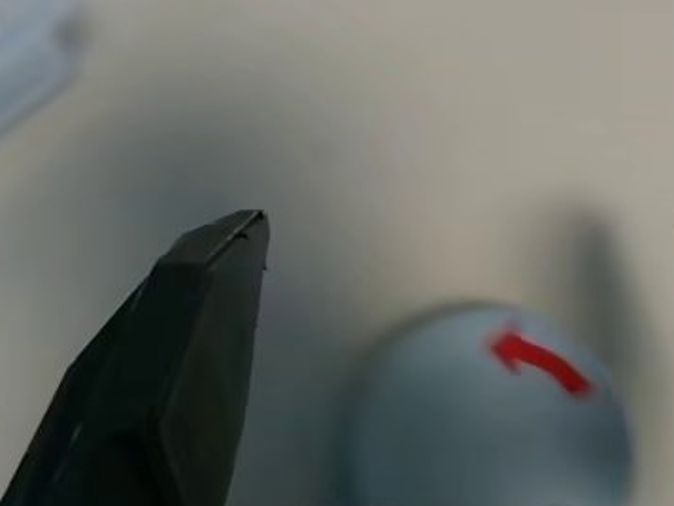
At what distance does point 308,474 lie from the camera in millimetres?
150

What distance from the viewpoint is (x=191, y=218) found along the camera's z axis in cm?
16.6

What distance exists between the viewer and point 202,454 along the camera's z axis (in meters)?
0.092

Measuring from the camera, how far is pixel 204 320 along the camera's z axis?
0.095m

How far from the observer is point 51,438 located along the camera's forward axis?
8.0cm

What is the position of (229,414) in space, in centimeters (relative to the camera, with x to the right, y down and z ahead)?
(-1.4, 2.1, 10.3)

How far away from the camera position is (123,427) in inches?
3.08

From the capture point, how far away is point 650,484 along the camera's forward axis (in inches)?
5.59

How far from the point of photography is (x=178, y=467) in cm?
8.4

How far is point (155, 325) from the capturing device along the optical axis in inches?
3.60
